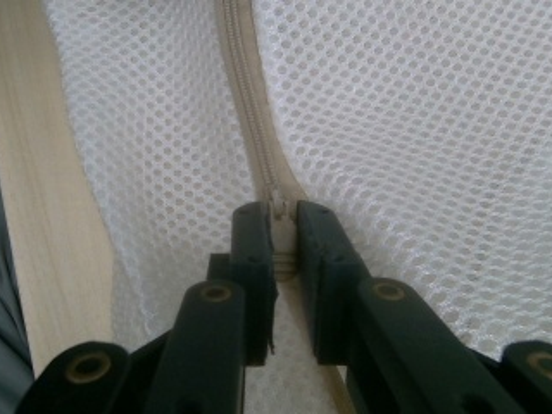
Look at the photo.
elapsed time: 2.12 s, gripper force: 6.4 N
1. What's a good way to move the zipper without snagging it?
Hold the fabric taut and pull smoothly along the track
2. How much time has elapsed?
2.12 s
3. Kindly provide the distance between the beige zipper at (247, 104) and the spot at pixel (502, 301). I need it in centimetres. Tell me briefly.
It's about 10.1 centimetres.
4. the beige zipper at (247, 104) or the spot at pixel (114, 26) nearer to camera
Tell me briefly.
The beige zipper at (247, 104) is nearer.
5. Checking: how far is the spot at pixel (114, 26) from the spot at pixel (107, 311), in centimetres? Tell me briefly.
About 11.0 centimetres apart.
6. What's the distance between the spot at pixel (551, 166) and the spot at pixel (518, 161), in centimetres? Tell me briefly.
1.0 centimetres
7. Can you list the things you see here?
Mesh fabric, a zipper, black gripper jaws, a pale wooden surface
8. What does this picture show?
A black two-jawed gripper is at the pull of a beige zipper on white mesh fabric, with a pale wooden surface at the left.
